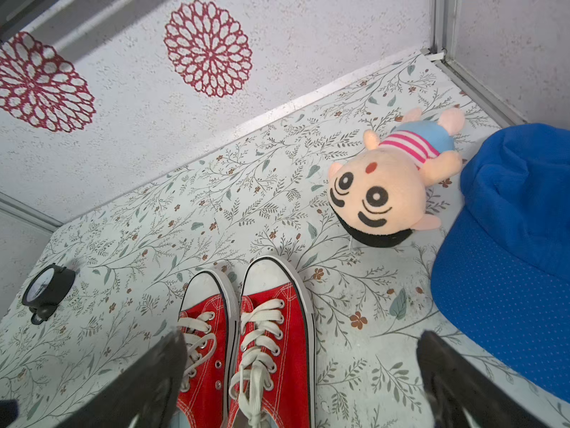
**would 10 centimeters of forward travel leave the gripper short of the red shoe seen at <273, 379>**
no

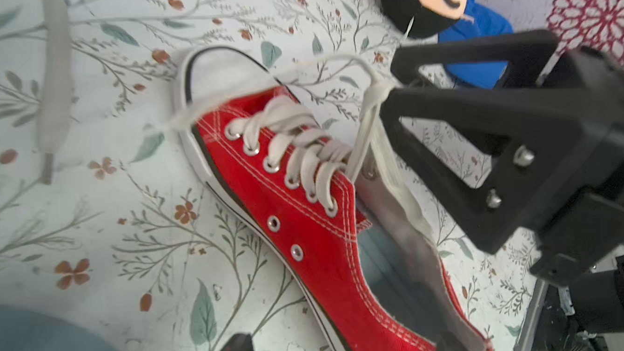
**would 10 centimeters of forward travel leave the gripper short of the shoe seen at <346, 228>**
no

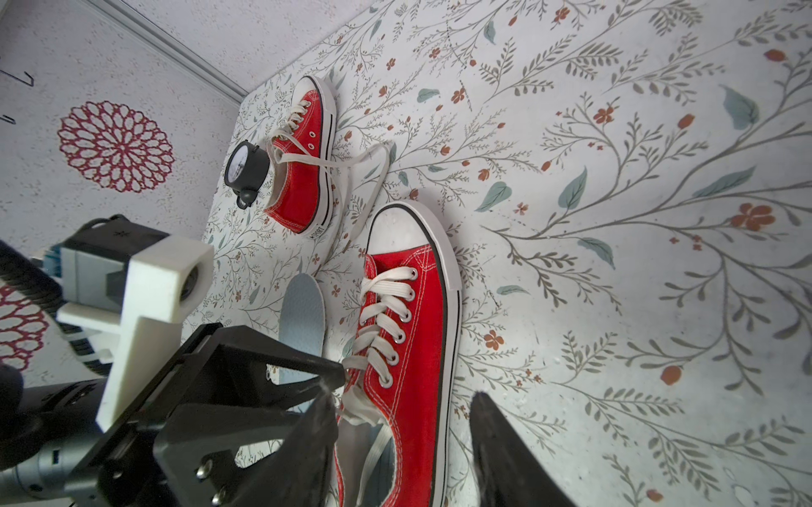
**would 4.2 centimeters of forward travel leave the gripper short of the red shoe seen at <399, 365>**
yes

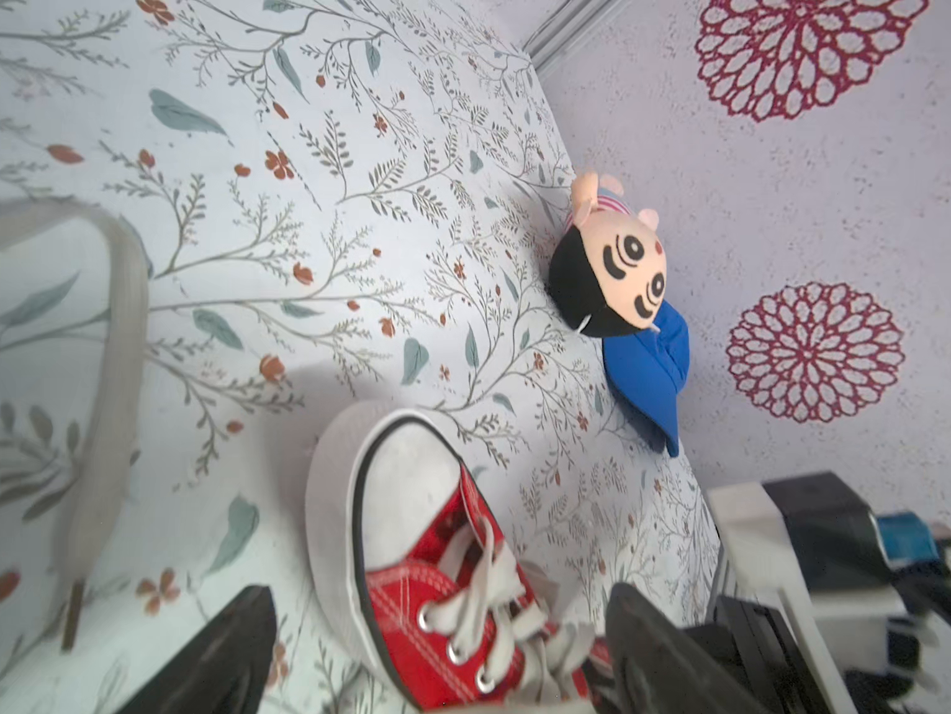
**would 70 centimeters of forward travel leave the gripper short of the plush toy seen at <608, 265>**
no

